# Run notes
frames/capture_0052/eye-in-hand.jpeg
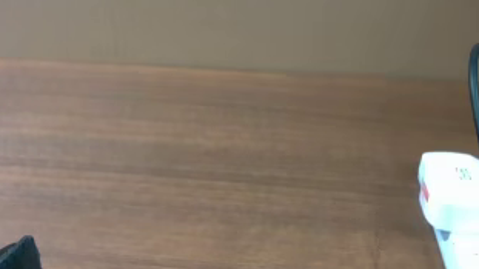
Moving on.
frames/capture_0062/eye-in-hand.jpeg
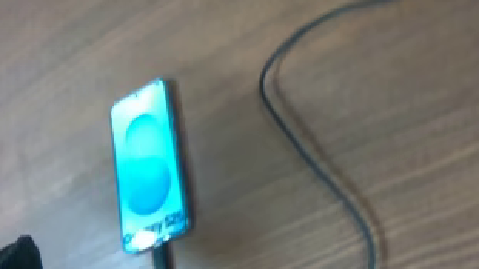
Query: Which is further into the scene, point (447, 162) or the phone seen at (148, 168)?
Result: the phone seen at (148, 168)
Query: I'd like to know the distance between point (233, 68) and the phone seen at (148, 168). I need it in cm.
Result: about 12 centimetres
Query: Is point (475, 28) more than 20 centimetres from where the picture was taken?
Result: yes
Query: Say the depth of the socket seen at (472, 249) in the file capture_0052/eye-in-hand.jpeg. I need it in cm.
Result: about 33 centimetres
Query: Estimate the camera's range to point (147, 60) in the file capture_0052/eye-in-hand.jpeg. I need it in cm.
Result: about 66 centimetres
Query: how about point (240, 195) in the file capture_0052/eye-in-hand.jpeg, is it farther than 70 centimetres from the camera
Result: no
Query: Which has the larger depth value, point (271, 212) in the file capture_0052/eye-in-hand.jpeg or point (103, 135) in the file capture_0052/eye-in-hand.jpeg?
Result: point (103, 135) in the file capture_0052/eye-in-hand.jpeg
